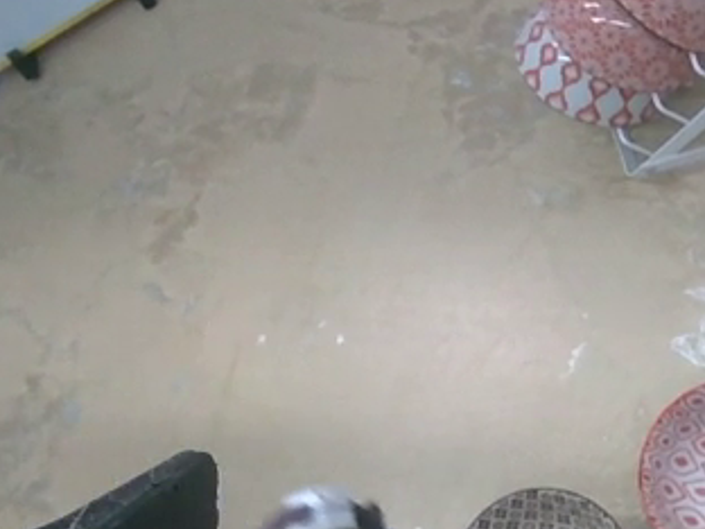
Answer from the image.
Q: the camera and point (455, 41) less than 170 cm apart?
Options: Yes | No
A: Yes
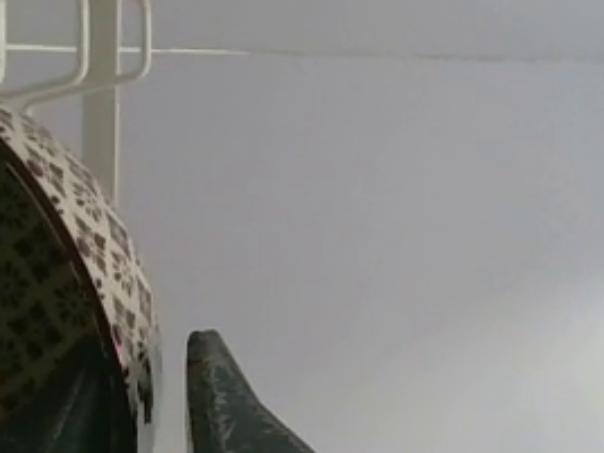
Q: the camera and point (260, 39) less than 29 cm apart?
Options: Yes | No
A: No
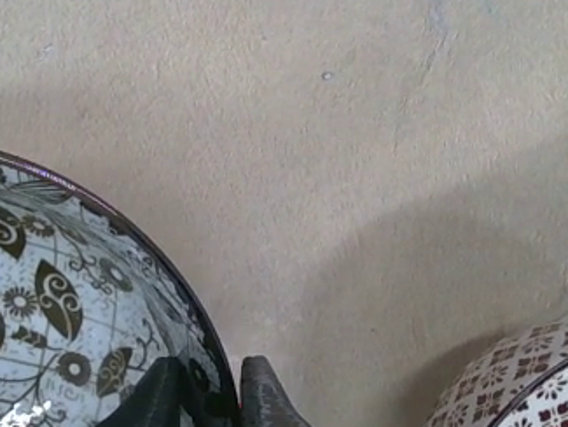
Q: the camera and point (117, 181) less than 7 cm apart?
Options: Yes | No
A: No
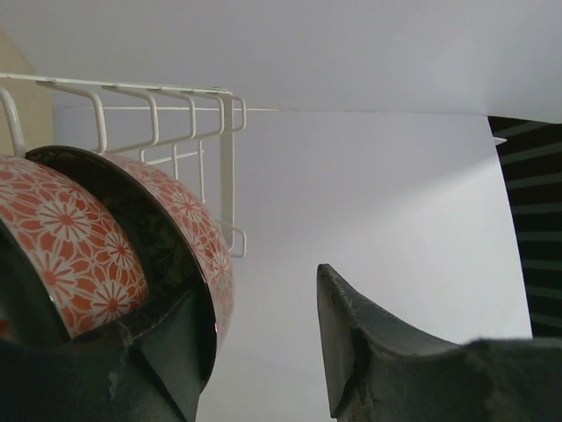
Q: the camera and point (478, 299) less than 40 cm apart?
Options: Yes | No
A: No
